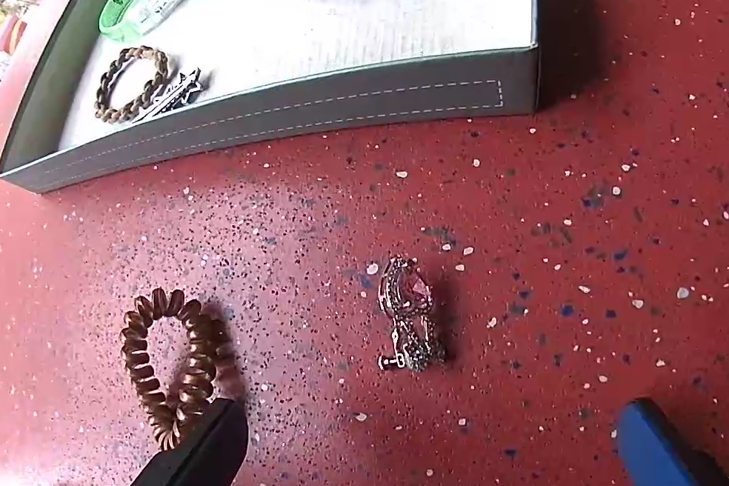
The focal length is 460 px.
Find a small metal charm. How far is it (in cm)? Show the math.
Position in the image: (404, 295)
Edges: (410, 258), (412, 369)
Apparent span = √((412 − 410)² + (369 − 258)²) = 111 px
True span ≈ 3.2 cm
Distance = focal length × true span ÷ apparent span = 460 × 3.2 ÷ 111 = 13.3 cm
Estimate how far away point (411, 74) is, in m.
0.123
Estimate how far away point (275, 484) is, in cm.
13.8
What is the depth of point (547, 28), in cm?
15.3
